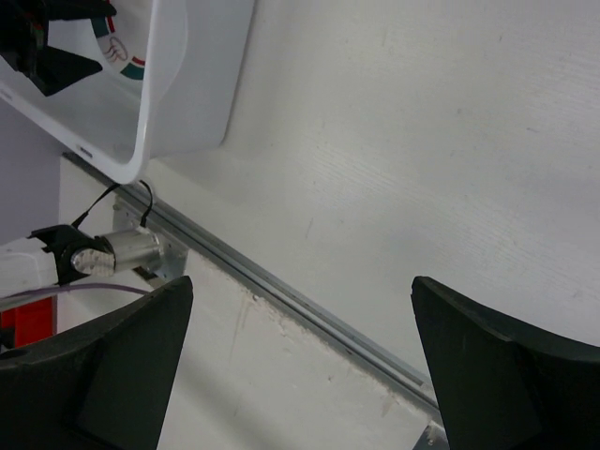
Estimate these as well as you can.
distance from camera to the spot at pixel <193, 50>: 36.6 cm
distance from camera to the spot at pixel <419, 312>: 13.8 cm
the spot at pixel <372, 303> or the spot at pixel <577, 303> in front: the spot at pixel <577, 303>
the spot at pixel <313, 197> camera depth: 43.6 cm
the spot at pixel <321, 60>-the spot at pixel <121, 378> closer to camera: the spot at pixel <121, 378>
